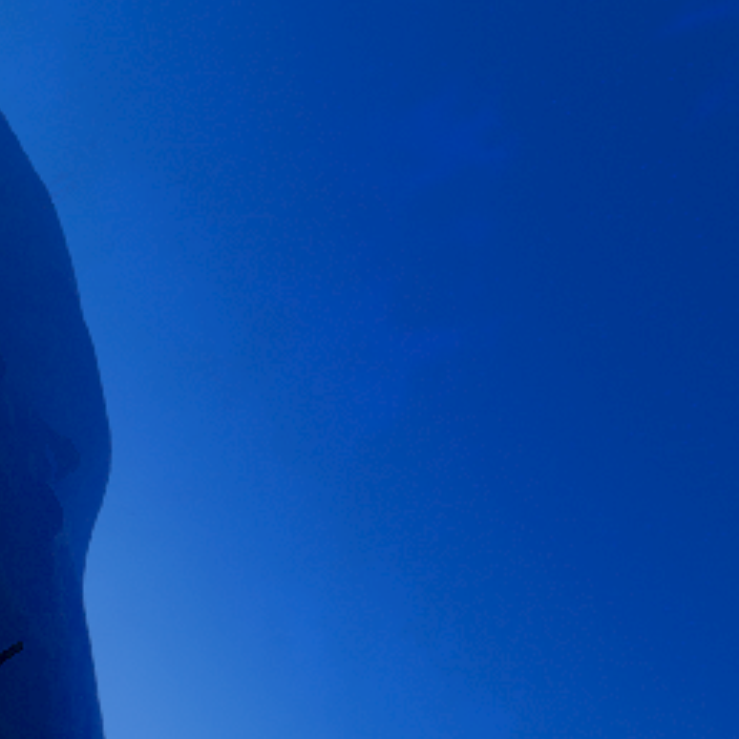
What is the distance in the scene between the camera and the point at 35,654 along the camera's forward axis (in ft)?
216

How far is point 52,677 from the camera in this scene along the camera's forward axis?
68.6m

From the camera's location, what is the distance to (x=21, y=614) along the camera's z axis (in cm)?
6577

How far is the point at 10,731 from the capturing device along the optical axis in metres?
58.2
